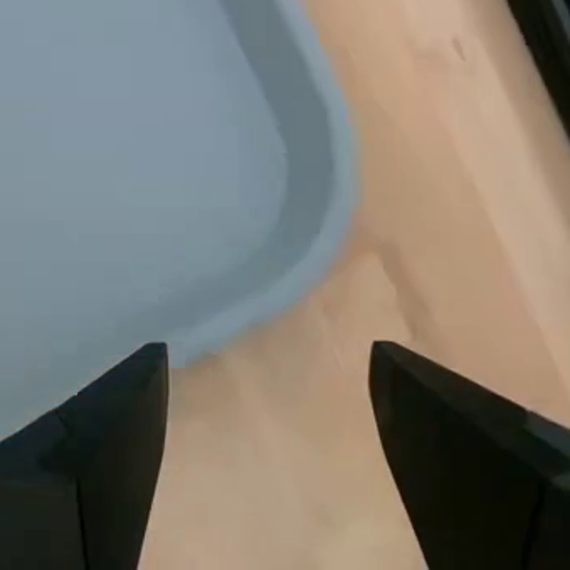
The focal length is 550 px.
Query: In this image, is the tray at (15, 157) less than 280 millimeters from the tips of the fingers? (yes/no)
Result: yes
